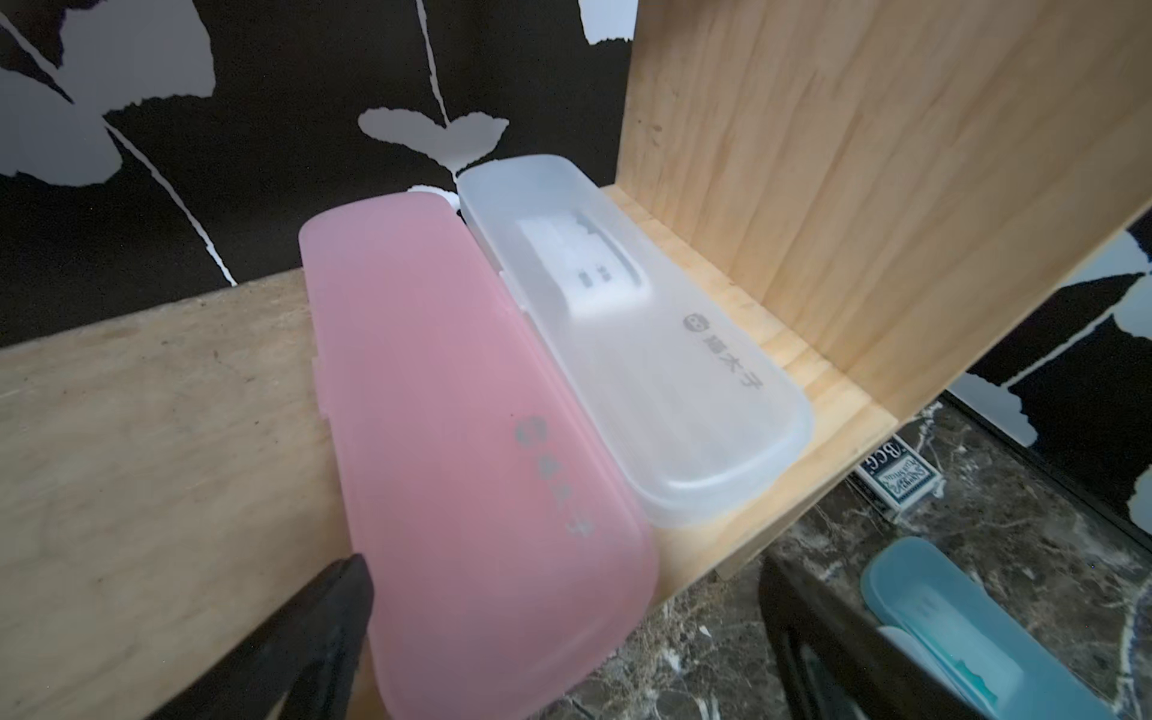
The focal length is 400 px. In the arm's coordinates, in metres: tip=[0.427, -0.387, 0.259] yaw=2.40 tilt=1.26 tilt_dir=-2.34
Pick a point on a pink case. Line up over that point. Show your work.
Pink case: at (467, 437)
Going straight down, the gripper lands at: (564, 585)
Offset right in the picture ≈ -0.030 m
Offset up in the picture ≈ 0.039 m
Picture right, in the arm's axes = (cos(yaw), sin(yaw)) = (cos(2.40), sin(2.40)) = (-0.737, 0.675)
Picture up, in the arm's axes = (-sin(yaw), cos(yaw)) = (-0.675, -0.737)
Move = offset right × picture right + offset up × picture up = -0.030 × (-0.737, 0.675) + 0.039 × (-0.675, -0.737) = (-0.004, -0.049) m
Goal = tip + move = (0.427, -0.387) + (-0.004, -0.049) = (0.423, -0.436) m
Distance to move = √((-0.004)² + (-0.049)²) = 0.049 m
Already lined up (within 0.02 m)? 0.049 ≥ 0.02, so no
